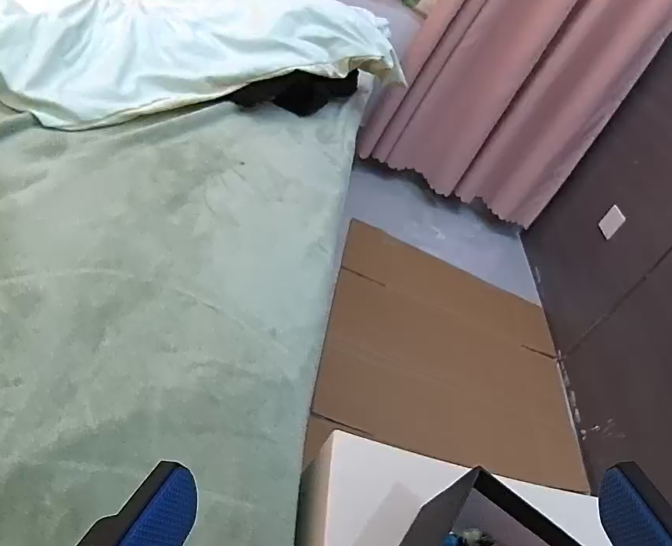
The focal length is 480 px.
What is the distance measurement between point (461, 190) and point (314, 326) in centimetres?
138.1

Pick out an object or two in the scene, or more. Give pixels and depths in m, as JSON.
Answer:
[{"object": "pale duvet", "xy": [95, 24], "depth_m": 0.478}, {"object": "white table", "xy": [361, 486], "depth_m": 0.260}, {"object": "green bed", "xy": [40, 290], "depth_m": 0.266}]

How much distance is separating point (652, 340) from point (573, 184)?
768mm

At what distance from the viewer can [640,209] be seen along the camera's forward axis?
1.156 m

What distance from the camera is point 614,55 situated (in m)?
1.245

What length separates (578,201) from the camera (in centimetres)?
147.8

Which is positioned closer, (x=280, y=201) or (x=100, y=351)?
(x=100, y=351)

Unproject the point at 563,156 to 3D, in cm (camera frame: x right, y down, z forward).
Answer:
(76.8, -42.1, 149.8)

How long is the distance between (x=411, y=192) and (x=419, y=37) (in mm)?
549

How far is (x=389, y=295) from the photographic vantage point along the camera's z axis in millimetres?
1169

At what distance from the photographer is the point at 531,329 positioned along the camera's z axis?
1.319 meters

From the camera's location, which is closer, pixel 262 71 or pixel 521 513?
pixel 521 513

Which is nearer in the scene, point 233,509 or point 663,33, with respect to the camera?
point 233,509

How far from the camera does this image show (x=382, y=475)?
27.1 cm

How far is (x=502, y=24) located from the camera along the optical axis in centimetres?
127.1

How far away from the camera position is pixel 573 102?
137.4 cm

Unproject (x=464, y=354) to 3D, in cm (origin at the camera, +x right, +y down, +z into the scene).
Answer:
(30.7, 19.5, 111.6)

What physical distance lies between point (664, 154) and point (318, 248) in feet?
3.960
